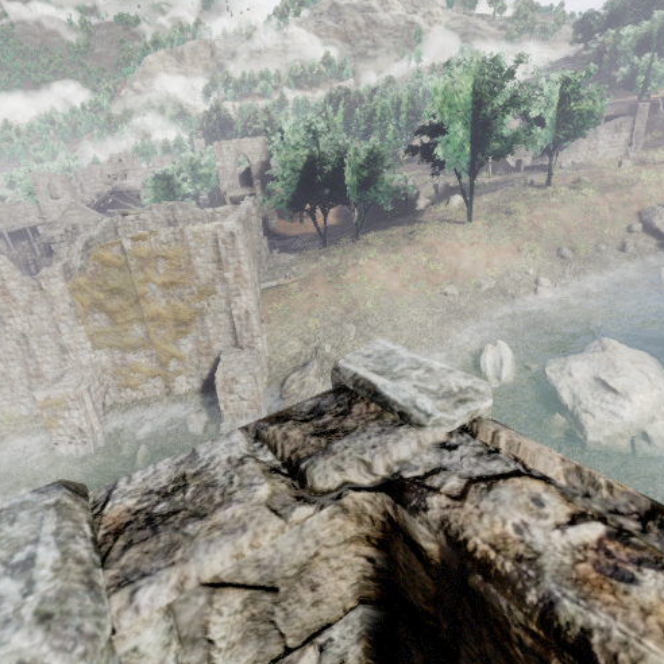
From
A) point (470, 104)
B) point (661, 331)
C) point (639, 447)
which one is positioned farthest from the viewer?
point (470, 104)

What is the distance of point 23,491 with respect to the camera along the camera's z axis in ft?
65.8

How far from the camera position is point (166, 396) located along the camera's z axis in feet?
83.9

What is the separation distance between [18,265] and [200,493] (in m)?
61.0

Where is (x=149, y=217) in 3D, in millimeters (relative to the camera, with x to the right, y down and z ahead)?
(-13432, -8334, 30998)

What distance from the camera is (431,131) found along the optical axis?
1460 inches

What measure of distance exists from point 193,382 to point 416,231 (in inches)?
899

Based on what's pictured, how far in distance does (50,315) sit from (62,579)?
27.2 meters

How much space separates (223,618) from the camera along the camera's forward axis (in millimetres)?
766

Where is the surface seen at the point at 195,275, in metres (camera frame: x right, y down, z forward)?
(-7.57, -3.07, 23.37)

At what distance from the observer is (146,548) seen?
775 millimetres

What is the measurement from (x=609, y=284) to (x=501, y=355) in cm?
1360

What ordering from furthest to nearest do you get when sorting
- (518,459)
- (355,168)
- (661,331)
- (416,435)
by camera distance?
(355,168) > (661,331) > (416,435) > (518,459)

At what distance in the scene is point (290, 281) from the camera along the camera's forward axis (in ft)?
104

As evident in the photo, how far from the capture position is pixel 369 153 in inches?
1421

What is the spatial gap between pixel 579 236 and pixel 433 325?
16.8 meters

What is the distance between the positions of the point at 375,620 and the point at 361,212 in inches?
1994

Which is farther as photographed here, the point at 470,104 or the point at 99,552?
the point at 470,104

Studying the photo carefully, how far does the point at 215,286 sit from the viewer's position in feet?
77.6

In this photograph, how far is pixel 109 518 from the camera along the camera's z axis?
0.85 meters

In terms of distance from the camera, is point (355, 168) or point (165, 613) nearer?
point (165, 613)

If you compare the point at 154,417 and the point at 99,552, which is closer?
the point at 99,552

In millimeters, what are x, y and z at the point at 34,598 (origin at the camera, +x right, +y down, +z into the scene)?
(-467, 417, 650)
